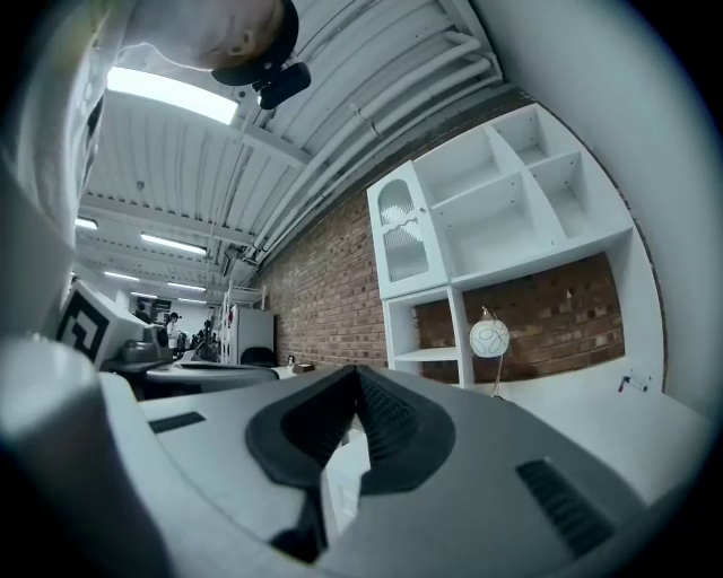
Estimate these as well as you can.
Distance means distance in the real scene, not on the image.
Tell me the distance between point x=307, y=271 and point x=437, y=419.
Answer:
1.95 meters.
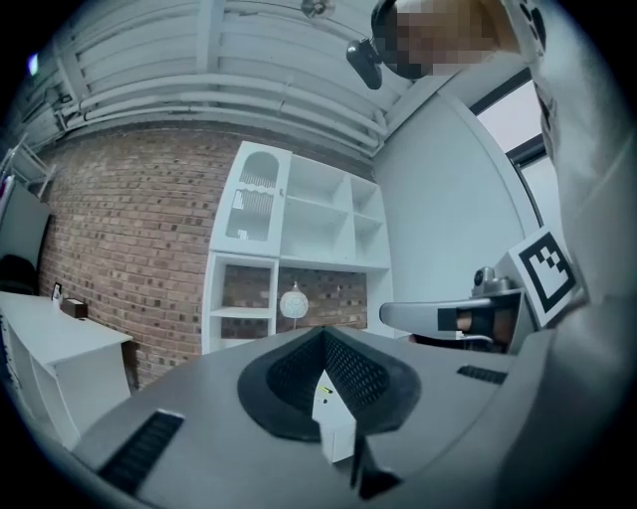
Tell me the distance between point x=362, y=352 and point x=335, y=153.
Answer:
1.75 meters.
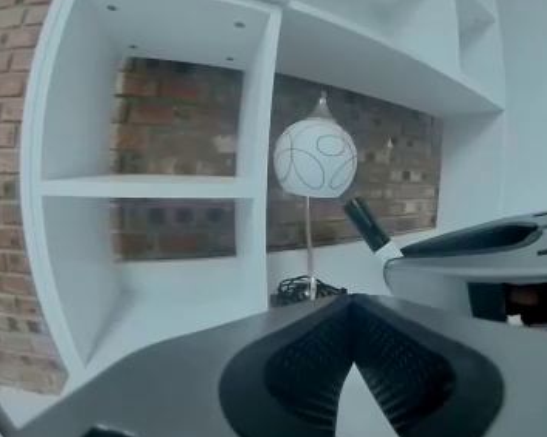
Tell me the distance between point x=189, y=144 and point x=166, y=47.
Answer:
0.22 meters.
